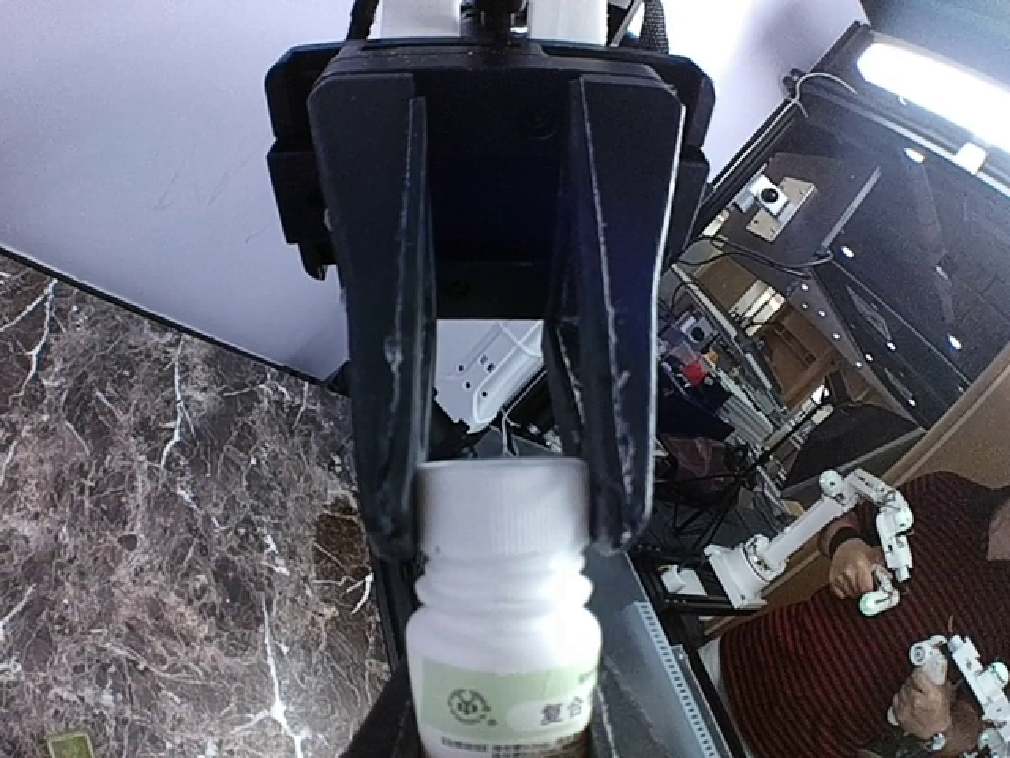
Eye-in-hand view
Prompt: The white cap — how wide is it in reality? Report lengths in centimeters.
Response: 1.3

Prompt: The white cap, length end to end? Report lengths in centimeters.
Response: 2.2

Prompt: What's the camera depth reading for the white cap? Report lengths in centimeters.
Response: 6.7

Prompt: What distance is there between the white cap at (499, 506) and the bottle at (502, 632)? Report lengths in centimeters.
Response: 1.7

